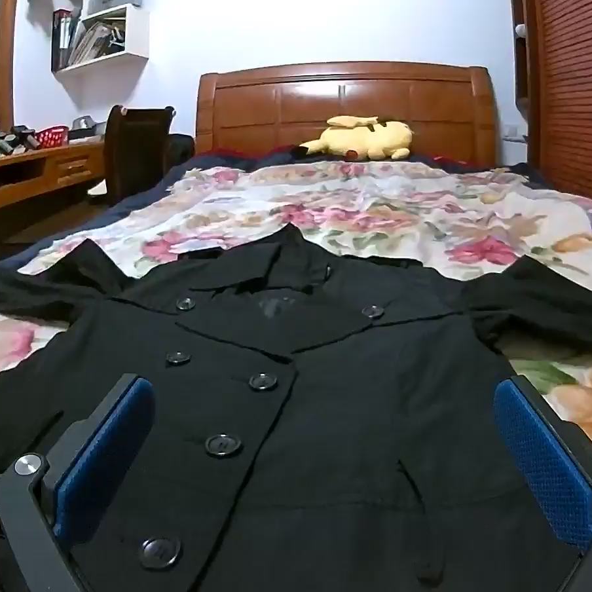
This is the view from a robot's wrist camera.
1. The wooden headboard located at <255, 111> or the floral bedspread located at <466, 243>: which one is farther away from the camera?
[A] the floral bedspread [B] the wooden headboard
[B]
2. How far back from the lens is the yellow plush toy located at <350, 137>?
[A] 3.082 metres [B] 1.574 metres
[B]
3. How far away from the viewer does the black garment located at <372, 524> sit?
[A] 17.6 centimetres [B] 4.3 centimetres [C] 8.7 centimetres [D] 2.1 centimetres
[A]
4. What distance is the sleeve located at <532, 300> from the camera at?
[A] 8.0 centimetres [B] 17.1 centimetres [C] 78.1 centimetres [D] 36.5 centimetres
[D]
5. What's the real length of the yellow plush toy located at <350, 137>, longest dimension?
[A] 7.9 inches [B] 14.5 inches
[B]
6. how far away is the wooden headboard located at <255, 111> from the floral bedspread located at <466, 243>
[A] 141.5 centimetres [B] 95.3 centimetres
[A]
